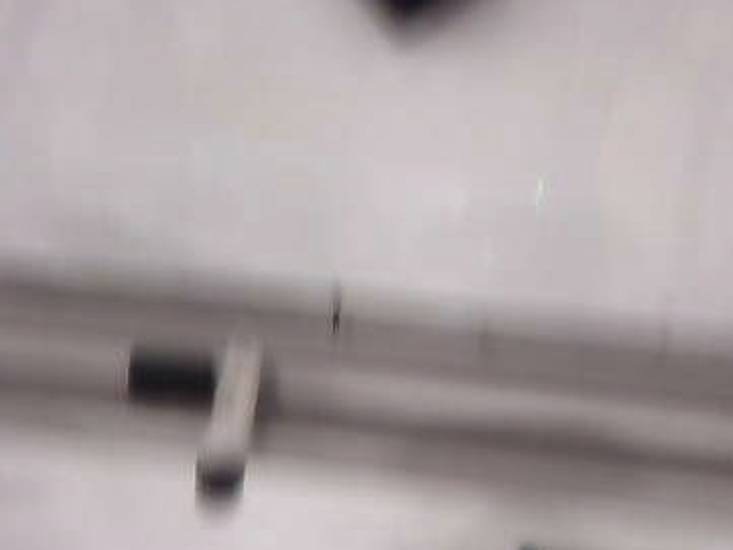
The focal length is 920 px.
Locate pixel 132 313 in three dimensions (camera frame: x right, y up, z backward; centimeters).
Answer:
(-10.1, -1.7, -40.1)

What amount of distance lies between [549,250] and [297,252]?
10.2 cm

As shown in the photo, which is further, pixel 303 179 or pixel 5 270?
pixel 5 270

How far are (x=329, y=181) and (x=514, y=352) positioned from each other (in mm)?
102

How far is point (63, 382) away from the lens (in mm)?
383

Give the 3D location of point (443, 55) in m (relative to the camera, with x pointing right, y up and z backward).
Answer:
(0.028, 0.079, -0.337)

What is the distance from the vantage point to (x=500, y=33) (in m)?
0.330

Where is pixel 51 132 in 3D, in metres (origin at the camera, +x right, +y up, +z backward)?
(-0.127, 0.057, -0.380)

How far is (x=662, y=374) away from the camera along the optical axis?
0.368 m

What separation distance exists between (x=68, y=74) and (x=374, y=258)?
14.0cm

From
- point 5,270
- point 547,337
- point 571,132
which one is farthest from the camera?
point 5,270

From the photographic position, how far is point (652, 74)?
326 millimetres

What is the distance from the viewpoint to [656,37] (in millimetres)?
321

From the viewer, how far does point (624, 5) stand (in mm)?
318

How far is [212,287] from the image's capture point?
393 millimetres

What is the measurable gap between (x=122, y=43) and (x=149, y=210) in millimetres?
67

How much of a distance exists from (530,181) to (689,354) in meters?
0.095

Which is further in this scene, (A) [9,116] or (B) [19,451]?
(B) [19,451]

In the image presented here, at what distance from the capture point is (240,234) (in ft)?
1.254

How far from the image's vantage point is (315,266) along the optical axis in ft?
1.252

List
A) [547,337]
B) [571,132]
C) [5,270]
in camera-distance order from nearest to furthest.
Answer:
1. [571,132]
2. [547,337]
3. [5,270]

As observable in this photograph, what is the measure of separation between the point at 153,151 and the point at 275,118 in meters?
0.054

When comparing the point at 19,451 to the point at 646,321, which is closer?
the point at 646,321
